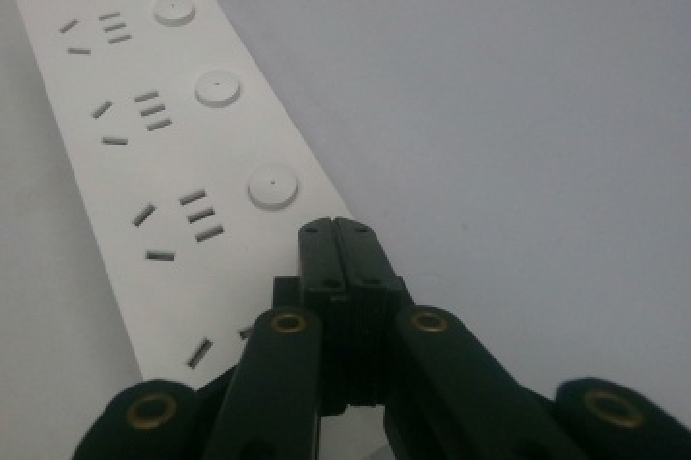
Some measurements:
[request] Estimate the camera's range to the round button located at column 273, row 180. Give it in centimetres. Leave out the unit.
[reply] 12
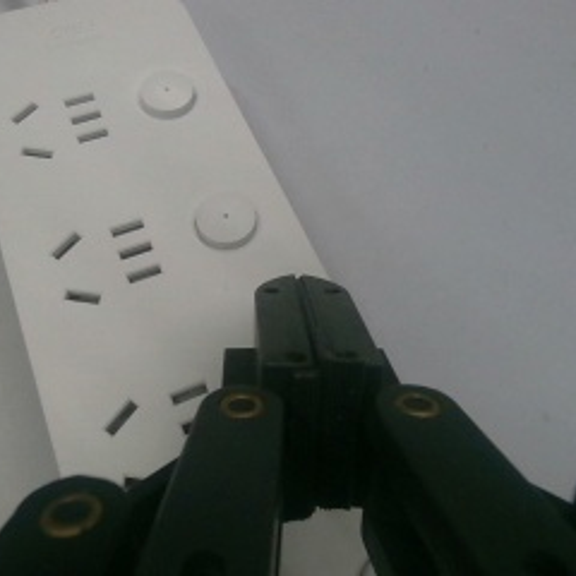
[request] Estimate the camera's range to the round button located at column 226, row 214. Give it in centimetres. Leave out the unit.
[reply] 12
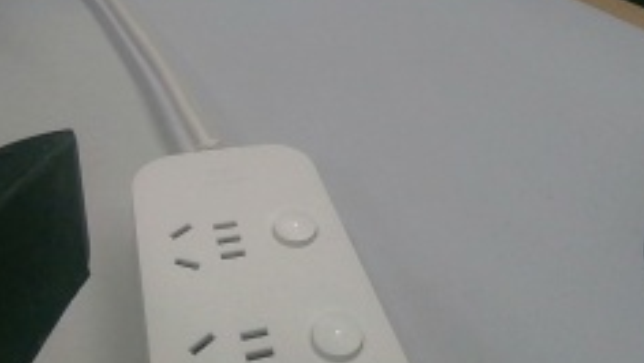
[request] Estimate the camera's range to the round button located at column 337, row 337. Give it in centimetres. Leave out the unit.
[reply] 17
